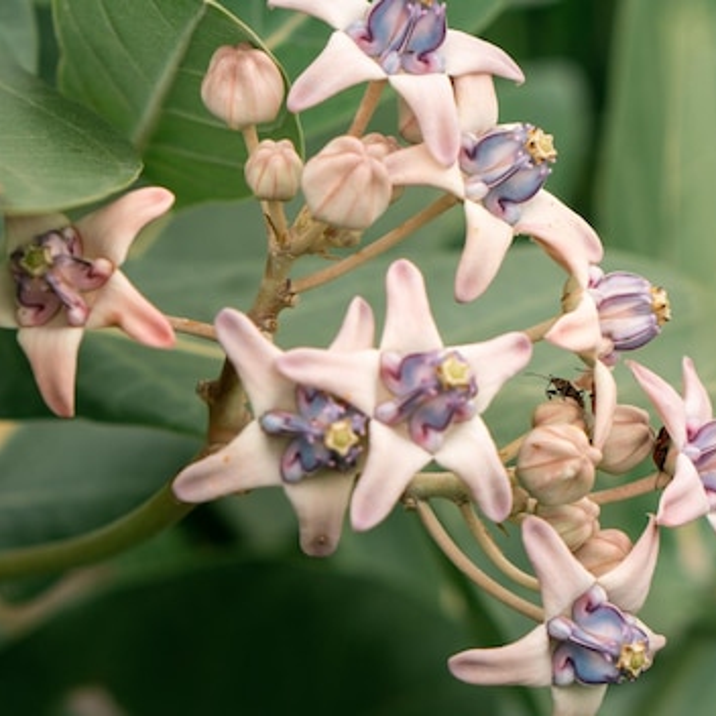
larger object (the pink-tinged petal located at (230,468) vs the star-shaped petal arrangement located at (420,401))	The star-shaped petal arrangement
gripper opening for the purple flower center located at (318,434)	15mm
the flower bud located at (346,184) grip opening	14mm
measured depth of the star-shaped petal arrangement located at (420,401)	370mm
